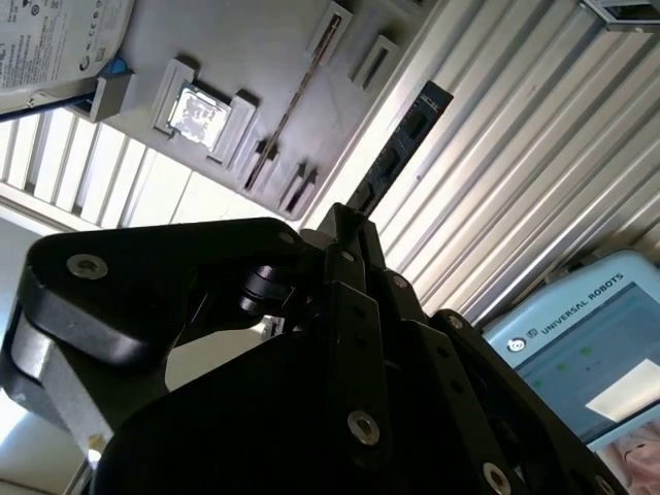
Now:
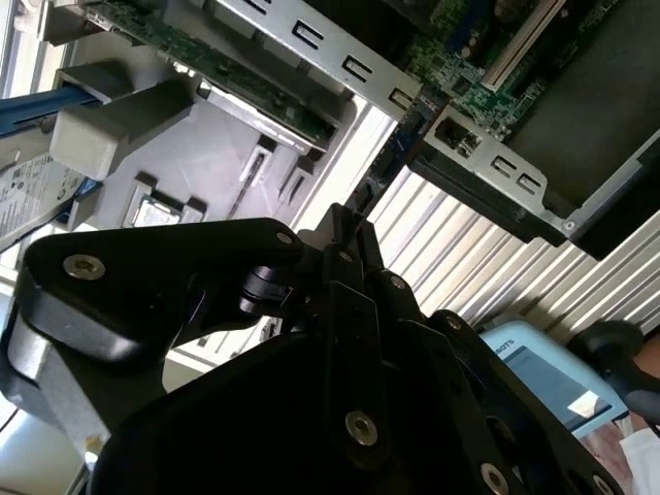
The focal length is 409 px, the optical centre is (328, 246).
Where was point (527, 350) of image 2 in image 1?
[636, 287]
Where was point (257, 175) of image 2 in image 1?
[328, 50]
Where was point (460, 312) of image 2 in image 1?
[550, 247]
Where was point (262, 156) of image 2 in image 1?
[338, 18]
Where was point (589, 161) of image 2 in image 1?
out of view
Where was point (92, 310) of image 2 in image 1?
on the gripper
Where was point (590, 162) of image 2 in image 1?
out of view
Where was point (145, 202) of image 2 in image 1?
[186, 91]
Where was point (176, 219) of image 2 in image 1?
[223, 114]
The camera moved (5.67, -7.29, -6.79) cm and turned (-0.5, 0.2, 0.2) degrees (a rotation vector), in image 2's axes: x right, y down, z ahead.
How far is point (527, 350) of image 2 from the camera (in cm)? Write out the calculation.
In image 1: (636, 287)
Lens distortion: small
With the camera's turn undone = (636, 287) rotated by (0.5, -0.2, -0.2) degrees = (634, 282)
Parallax in x = 634 − 527 = 107 px
Pixels from centre = 634 − 328 = 306 px
Depth = (focal length × move right − pixels from centre × move ahead) ÷ parallax = (409 × 5.67 − 306 × (-6.79)) ÷ 107 = (2319.03 − (-2077.74)) ÷ 107 = 4396.77 ÷ 107 = 41.1 cm
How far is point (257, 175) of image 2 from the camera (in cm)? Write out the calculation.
In image 1: (328, 50)
Lens distortion: small
With the camera's turn undone = (328, 50) rotated by (0.5, -0.2, -0.2) degrees = (326, 46)
Parallax in y = 46 − 175 = -129 px
Pixels from centre = 46 − 246 = -200 px
Depth = (focal length × move down − pixels from centre × move ahead) ÷ parallax = (409 × (-7.29) − (-200) × (-6.79)) ÷ (-129) = (-2981.61 − 1358) ÷ (-129) = -4339.61 ÷ (-129) = 33.6 cm
